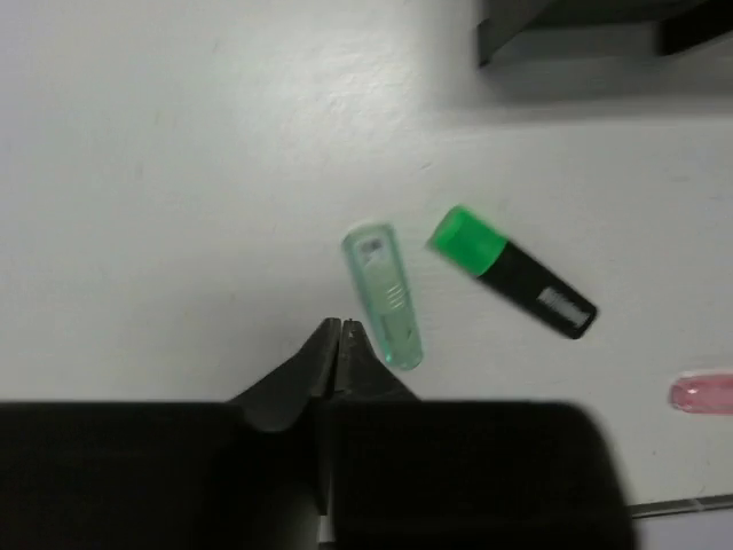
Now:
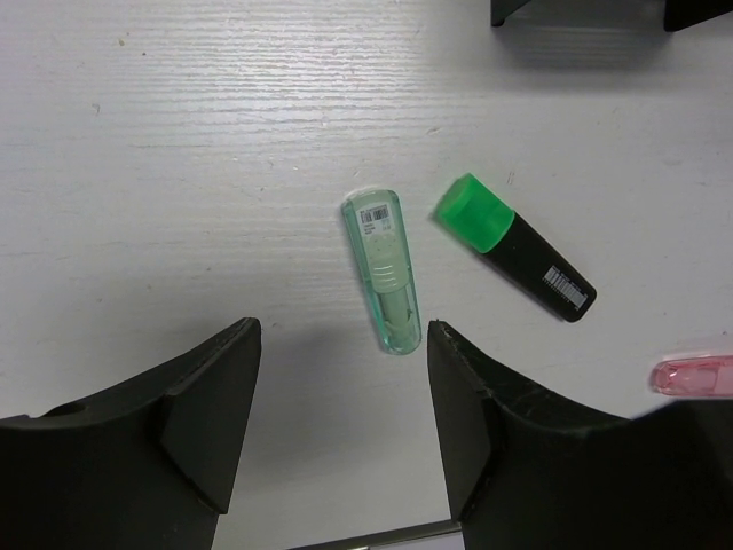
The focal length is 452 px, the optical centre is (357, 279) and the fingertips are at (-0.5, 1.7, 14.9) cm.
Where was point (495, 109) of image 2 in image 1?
[487, 142]
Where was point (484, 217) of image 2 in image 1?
[475, 244]
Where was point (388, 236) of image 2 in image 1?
[383, 265]
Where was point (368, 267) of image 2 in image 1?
[368, 292]
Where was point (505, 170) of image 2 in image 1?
[499, 198]
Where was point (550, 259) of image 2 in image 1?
[545, 281]
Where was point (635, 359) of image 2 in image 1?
[652, 375]
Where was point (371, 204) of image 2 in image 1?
[367, 238]
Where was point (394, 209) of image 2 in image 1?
[388, 241]
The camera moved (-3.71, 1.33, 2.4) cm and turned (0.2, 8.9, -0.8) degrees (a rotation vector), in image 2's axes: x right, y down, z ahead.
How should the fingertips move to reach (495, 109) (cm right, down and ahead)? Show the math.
In image 1: (487, 142)
Lens distortion: small
Without the rotation = (487, 142) rotated by (-0.2, -8.9, 0.8) degrees = (415, 149)
Parallax in x = 415 - 495 = -80 px
Pixels from centre = 415 - 357 = 58 px
Depth = (focal length * move right - pixels from centre * move ahead) / parallax = (452 * (-3.71) - 58 * 2.4) / (-80) = (-1676.92 - 139.2) / (-80) = -1816.12 / (-80) = 22.7 cm
Right of the camera = (x - centre x) * depth / focal length = (495 - 357) * 22.7 / 452 = 6.9 cm
Down from the camera = (y - centre y) * depth / focal length = (109 - 279) * 22.7 / 452 = -8.5 cm
From the fingertips = (right, down, depth) - fingertips = (6.9, -8.5, 22.7) - (-0.5, 1.7, 14.9) = (7.4, -10.2, 7.8) cm
Would closing now pinch that exact spot? no
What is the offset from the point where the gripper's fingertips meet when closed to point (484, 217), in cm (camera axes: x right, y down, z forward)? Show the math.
In image 1: (475, 244)
Lens distortion: small
Without the rotation = (475, 244) rotated by (-0.2, -8.9, 0.8) degrees = (403, 248)
Parallax in x = 403 - 484 = -81 px
Pixels from centre = 403 - 357 = 46 px
Depth = (focal length * move right - pixels from centre * move ahead) / parallax = (452 * (-3.71) - 46 * 2.4) / (-81) = (-1676.92 - 110.4) / (-81) = -1787.32 / (-81) = 22.1 cm
Right of the camera = (x - centre x) * depth / focal length = (484 - 357) * 22.1 / 452 = 6.2 cm
Down from the camera = (y - centre y) * depth / focal length = (217 - 279) * 22.1 / 452 = -3.0 cm
From the fingertips = (right, down, depth) - fingertips = (6.2, -3.0, 22.1) - (-0.5, 1.7, 14.9) = (6.7, -4.7, 7.2) cm
Would closing now pinch that exact spot? no
